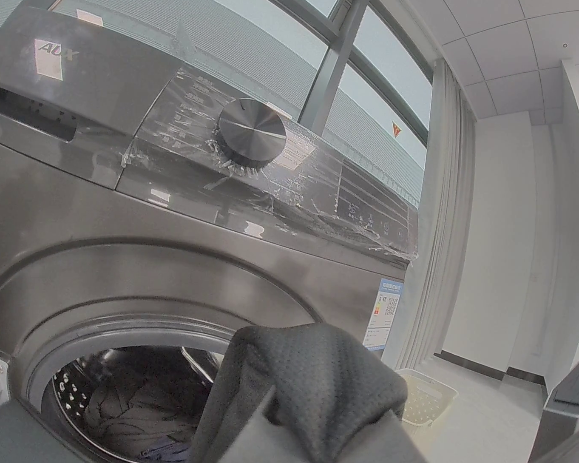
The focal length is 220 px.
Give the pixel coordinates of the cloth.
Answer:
(317,375)

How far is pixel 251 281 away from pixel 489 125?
3.21 meters

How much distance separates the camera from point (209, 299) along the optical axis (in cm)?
18.2

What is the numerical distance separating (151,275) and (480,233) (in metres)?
2.60

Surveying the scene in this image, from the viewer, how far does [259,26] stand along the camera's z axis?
0.89m

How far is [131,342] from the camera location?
147 millimetres

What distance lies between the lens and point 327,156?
22.5cm

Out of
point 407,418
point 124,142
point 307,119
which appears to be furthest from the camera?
point 307,119

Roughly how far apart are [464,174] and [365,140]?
1.33 m

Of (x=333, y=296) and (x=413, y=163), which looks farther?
(x=413, y=163)

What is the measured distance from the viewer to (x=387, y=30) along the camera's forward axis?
1.28 meters

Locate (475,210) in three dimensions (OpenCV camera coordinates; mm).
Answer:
(1966, -216, 1853)

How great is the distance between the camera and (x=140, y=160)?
0.14 meters

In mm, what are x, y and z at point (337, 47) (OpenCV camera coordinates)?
(250, -1068, 1019)

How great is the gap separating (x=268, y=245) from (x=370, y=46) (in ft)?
5.82

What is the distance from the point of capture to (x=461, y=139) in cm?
168.4

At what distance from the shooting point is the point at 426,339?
4.908ft
